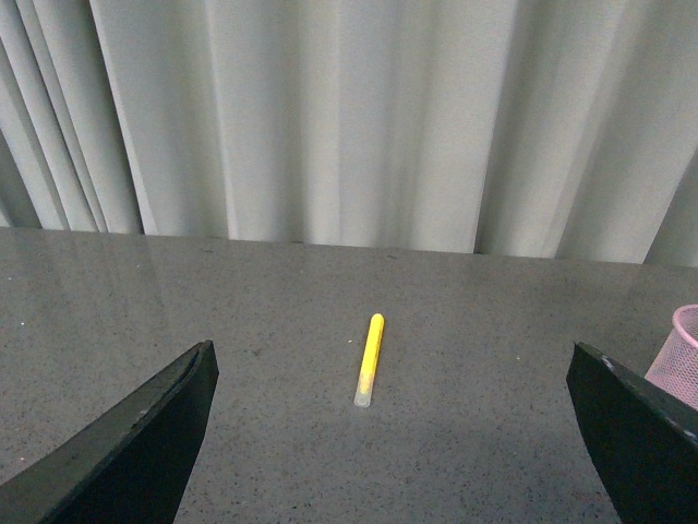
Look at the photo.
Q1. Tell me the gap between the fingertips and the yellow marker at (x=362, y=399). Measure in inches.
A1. 13.3

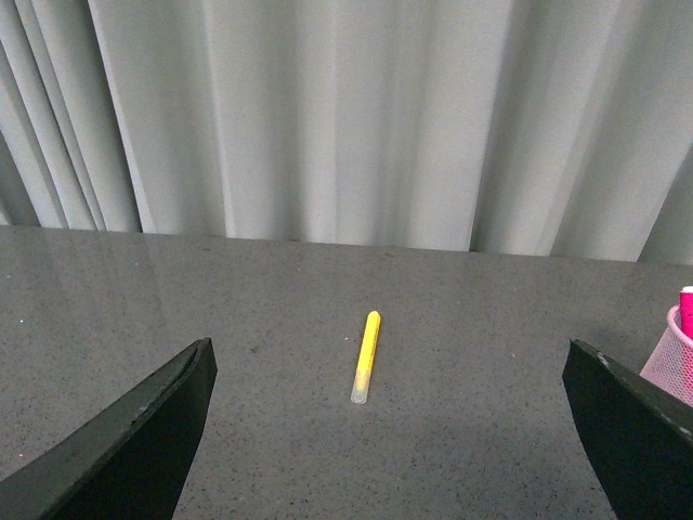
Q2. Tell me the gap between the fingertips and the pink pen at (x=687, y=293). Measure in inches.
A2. 16.7

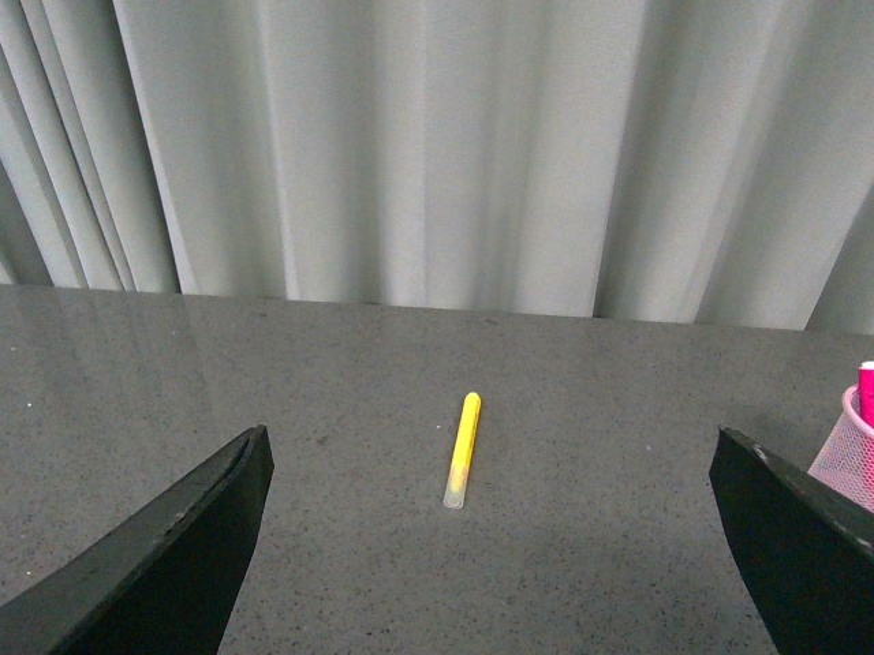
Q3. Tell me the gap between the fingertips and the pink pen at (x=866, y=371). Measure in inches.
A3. 16.6

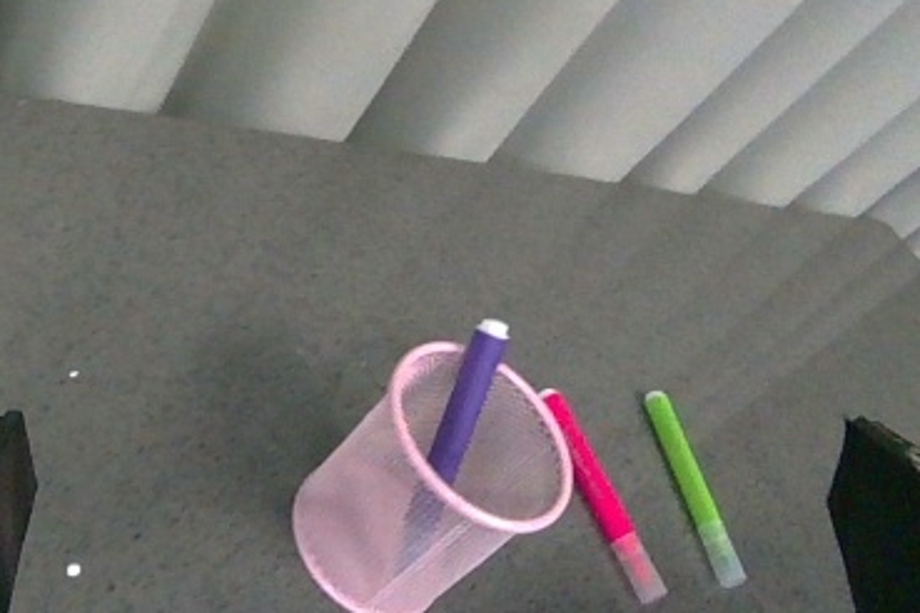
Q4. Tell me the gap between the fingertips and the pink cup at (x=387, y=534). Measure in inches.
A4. 12.4

